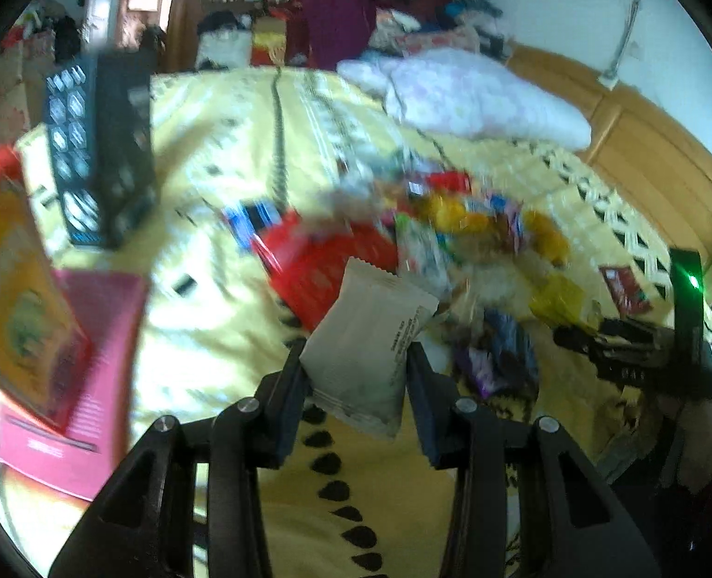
[request] How far does the surface at column 224, row 422 sit from the surface at column 535, row 417?
A. 12 cm
B. 23 cm
[reply] B.
[request] Tell me if the surface at column 430, row 245 is beyond 10 cm from the camera.
A. No
B. Yes
[reply] B.
[request] What is the depth separation between the surface at column 224, row 422 and the surface at column 349, row 452, the farther of the two?
A. 6 cm
B. 9 cm
[reply] B.
[request] How far does the surface at column 349, row 452 sit from the surface at column 430, row 245?
A. 9 cm
B. 18 cm
[reply] B.
[request] Measure the surface at column 252, row 240 to the surface at column 391, row 124, straight line.
A. 6 cm
B. 27 cm
C. 13 cm
D. 55 cm
[reply] D.
